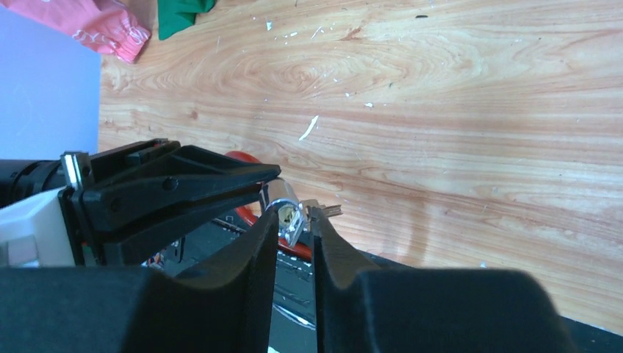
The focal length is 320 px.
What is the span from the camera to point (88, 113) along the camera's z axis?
0.68 metres

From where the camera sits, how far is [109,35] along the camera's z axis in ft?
1.64

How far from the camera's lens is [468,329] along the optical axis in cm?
3.0

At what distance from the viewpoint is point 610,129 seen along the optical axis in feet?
0.65

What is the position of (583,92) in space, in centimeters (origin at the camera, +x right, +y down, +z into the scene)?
(17.9, -5.4, 20.4)

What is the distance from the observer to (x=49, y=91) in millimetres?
629

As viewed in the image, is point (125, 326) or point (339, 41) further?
point (339, 41)

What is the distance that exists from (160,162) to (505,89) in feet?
0.82

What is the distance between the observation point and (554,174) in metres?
0.21

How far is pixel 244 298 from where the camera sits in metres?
0.06

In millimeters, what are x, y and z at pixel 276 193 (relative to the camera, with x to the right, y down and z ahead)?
(-21, 12, 211)

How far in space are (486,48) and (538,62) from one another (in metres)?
0.04

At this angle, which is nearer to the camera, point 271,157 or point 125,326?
point 125,326

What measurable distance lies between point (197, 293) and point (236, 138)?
1.229 feet

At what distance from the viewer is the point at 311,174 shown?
335 mm

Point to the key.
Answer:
[330, 211]

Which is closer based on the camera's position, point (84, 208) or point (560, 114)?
point (84, 208)
